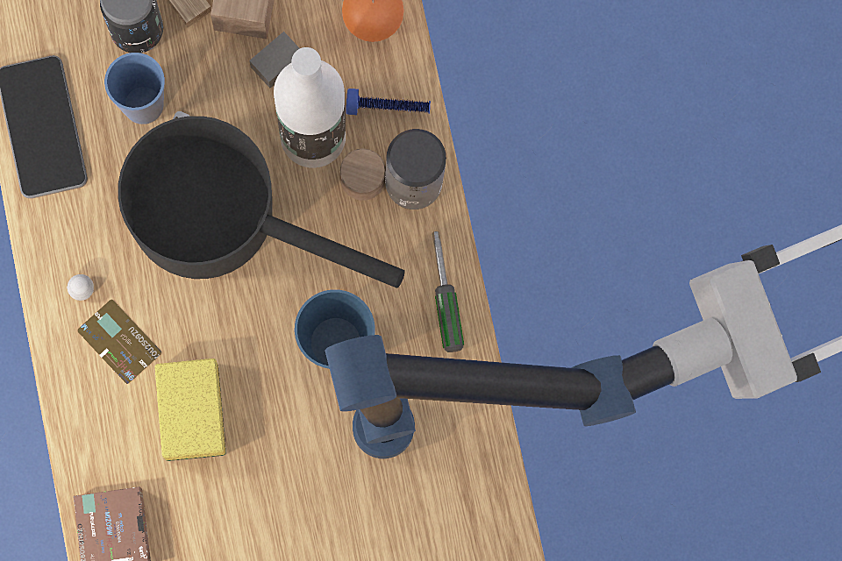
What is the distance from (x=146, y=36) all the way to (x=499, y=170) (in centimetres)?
106.2

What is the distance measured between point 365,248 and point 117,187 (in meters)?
0.294

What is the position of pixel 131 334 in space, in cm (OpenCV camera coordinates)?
(-32.9, 6.1, 243.1)

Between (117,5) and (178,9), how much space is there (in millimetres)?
121

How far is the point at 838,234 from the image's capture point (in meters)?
2.177

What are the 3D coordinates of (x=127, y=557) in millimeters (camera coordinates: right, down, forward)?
(-323, 305, 2356)

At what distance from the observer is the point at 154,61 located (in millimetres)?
2392

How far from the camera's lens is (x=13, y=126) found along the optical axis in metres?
2.465

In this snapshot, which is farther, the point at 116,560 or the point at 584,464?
the point at 584,464

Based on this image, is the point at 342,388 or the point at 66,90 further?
the point at 66,90

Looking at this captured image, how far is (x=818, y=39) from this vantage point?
3457mm

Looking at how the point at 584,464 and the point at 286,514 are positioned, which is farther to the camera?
the point at 584,464

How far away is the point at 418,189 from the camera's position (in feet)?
7.762

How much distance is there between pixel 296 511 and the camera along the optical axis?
239.9cm

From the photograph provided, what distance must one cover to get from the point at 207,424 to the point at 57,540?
0.982 m

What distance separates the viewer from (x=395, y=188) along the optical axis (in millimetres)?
2396

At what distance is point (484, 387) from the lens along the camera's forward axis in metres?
2.003
